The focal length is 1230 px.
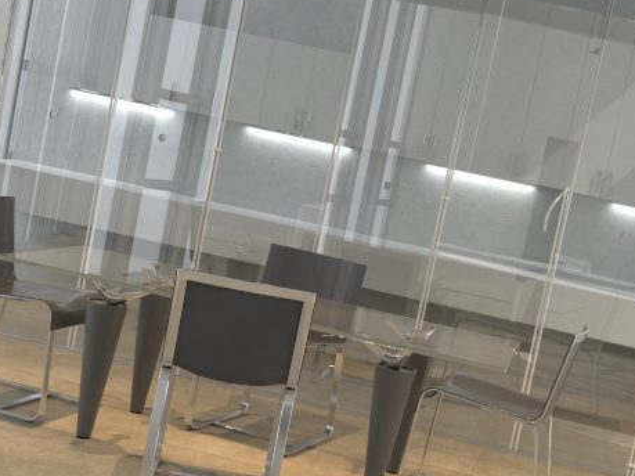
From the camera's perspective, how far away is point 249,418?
21.3 feet

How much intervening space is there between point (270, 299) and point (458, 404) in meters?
2.37

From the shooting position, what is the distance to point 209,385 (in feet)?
23.3

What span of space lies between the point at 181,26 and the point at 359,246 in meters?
1.60

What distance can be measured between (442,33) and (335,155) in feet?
2.97

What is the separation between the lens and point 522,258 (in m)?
6.76

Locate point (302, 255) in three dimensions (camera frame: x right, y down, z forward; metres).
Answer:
(-0.08, 0.09, 6.46)

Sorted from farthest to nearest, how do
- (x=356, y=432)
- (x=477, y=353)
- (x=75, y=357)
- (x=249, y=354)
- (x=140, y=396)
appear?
(x=75, y=357)
(x=356, y=432)
(x=140, y=396)
(x=477, y=353)
(x=249, y=354)

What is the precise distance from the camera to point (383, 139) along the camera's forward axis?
6.91 meters

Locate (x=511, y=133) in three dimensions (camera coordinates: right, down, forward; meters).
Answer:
(1.07, -0.58, 6.74)

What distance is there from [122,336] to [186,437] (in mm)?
1546

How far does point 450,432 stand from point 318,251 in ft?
4.17

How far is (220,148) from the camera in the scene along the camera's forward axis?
7.09 m

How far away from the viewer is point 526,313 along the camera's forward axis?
677 cm

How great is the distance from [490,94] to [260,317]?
2.50 m

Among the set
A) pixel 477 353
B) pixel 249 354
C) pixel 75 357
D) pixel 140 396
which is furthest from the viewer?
pixel 75 357

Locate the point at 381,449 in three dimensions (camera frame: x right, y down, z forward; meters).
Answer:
(0.27, 0.90, 5.23)

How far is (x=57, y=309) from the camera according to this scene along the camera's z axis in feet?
18.6

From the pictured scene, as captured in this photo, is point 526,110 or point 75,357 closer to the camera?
point 526,110

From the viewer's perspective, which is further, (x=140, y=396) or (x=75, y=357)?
(x=75, y=357)

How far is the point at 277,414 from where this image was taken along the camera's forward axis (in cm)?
548

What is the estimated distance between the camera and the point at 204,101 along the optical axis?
23.3 feet
